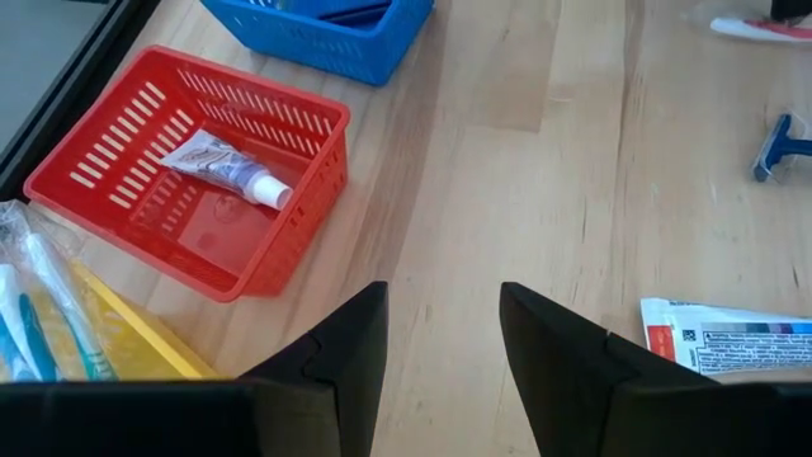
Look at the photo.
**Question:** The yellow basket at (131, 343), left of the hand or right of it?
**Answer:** For the yellow basket at (131, 343), it's left.

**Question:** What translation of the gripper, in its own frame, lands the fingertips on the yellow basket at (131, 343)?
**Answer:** You'd move 150 mm to the left, 66 mm down and 75 mm forward.

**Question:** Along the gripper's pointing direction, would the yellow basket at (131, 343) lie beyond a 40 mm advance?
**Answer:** Yep

